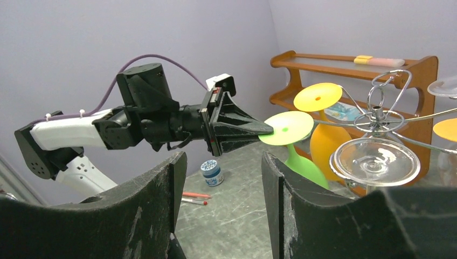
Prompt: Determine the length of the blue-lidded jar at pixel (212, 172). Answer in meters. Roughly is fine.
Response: I'd put the blue-lidded jar at pixel (212, 172) at 0.09 meters.

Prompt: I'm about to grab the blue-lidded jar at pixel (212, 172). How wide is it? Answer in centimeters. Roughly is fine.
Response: About 6 centimeters, judging by the image.

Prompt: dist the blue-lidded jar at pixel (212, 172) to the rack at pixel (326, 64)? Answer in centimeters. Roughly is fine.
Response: Roughly 49 centimeters in a straight line.

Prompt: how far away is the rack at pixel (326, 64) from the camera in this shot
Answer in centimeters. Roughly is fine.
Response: It's 67 centimeters away.

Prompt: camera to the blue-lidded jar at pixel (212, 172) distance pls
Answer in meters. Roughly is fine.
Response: It's about 0.79 meters away.

